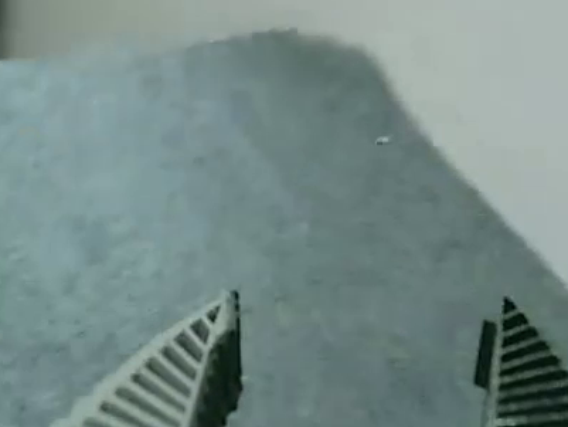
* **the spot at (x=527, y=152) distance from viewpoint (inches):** 18.3
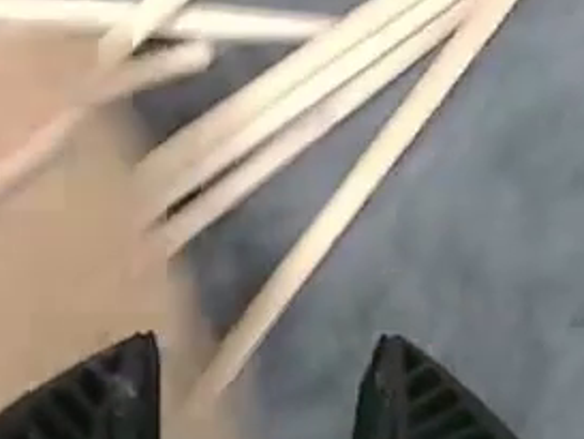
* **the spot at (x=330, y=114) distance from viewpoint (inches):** 7.6
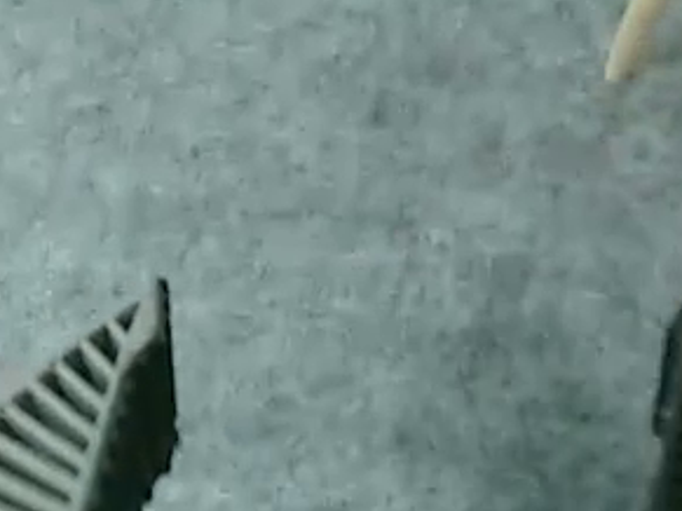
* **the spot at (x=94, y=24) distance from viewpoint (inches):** 9.9
